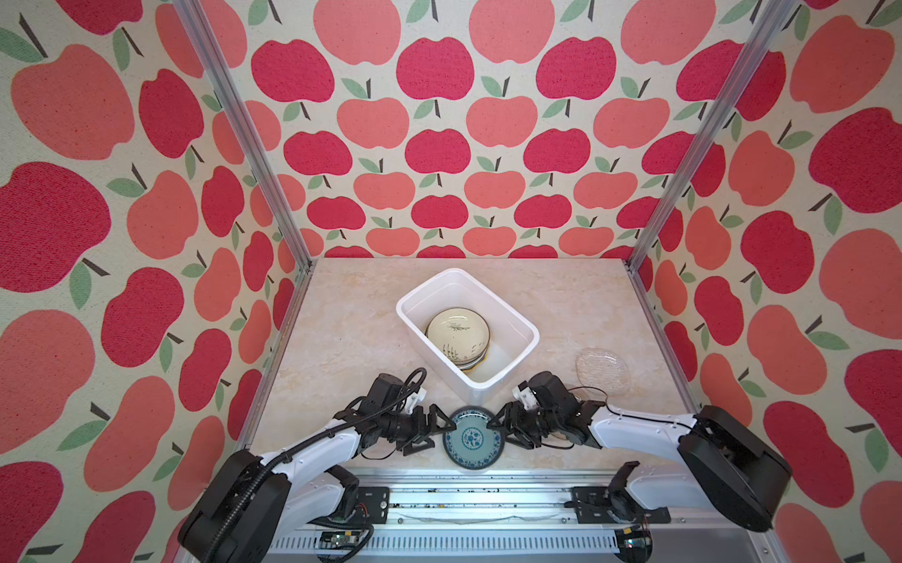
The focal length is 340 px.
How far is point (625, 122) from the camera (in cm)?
90.7
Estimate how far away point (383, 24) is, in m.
0.757
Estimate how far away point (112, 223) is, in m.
0.553
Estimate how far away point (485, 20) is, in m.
0.758
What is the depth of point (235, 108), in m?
0.836
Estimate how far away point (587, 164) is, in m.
1.003
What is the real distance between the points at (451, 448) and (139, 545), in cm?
60.4
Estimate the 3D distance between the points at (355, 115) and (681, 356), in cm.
115.1
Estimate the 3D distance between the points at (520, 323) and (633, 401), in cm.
37.9
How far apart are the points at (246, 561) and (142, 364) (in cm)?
41.4
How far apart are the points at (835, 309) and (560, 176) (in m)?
0.665
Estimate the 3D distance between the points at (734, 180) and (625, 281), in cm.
41.9
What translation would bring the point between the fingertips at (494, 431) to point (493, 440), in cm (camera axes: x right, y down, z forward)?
-0.2, 2.3, 0.3
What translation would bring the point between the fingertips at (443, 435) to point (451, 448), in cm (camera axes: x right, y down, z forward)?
1.8, 3.7, 1.3
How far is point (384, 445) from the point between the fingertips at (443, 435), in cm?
15.0
